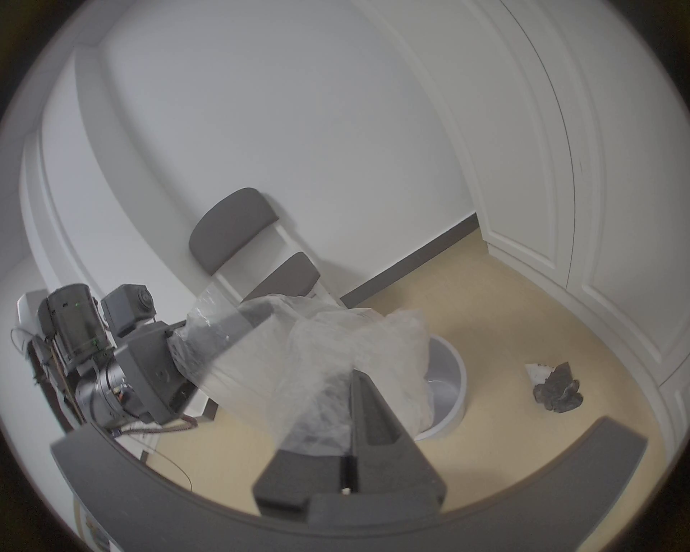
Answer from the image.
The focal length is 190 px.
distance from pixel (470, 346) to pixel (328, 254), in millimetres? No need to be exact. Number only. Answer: 682
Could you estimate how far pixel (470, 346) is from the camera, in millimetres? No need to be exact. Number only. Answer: 496
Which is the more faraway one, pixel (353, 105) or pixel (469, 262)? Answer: pixel (469, 262)
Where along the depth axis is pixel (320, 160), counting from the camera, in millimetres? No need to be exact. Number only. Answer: 660
